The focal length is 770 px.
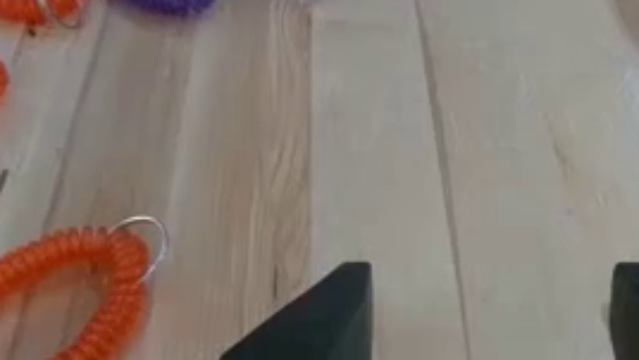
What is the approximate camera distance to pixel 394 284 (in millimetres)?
238

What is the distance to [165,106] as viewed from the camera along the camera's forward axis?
0.936 ft

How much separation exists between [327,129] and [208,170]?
45 millimetres

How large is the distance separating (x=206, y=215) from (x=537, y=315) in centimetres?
10.9

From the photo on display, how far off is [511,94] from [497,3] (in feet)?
0.202

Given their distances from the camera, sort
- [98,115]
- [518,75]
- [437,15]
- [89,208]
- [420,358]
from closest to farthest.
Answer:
[420,358]
[89,208]
[98,115]
[518,75]
[437,15]

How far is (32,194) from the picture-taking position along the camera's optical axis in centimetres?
25.6

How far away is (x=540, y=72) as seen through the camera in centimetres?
31.1

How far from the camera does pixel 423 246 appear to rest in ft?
0.815

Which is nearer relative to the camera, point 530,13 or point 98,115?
point 98,115

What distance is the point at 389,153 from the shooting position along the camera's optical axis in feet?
0.903

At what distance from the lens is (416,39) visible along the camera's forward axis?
320 mm

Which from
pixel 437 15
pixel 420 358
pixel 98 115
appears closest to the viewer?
pixel 420 358

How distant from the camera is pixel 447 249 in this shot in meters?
0.248

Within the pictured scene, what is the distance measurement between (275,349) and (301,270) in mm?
162

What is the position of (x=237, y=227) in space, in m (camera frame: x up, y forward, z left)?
(-0.015, 0.251, 0.025)

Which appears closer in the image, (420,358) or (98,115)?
(420,358)

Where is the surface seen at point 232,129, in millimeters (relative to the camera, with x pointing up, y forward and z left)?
(18, 279, 30)

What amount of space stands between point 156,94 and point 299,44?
0.200 ft

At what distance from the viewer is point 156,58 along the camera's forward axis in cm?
30.3

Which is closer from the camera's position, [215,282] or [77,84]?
[215,282]

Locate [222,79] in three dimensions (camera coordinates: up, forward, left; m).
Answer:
(0.038, 0.297, 0.035)

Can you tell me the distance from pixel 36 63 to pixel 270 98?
86 millimetres
